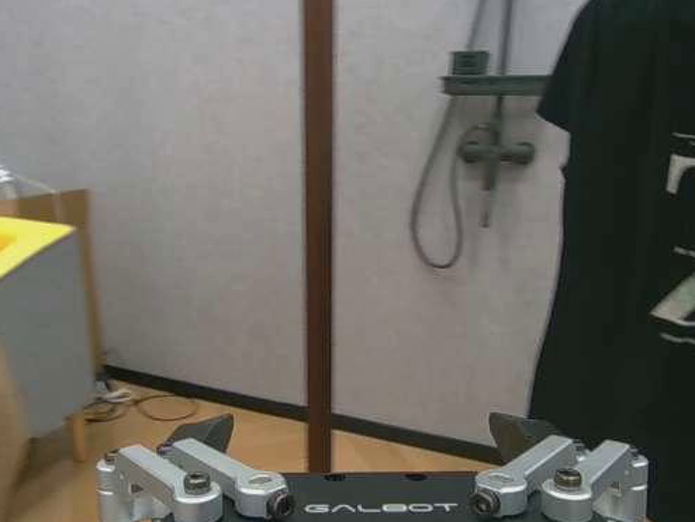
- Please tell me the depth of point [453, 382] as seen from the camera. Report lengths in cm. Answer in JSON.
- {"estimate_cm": 169.4}
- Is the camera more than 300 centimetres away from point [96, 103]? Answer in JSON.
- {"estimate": false}
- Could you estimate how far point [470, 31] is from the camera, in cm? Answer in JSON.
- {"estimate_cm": 146.5}
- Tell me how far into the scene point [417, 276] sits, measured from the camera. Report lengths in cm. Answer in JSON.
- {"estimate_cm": 165.9}
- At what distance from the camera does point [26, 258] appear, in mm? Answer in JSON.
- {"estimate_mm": 1333}
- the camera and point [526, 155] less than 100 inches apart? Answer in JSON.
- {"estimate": true}
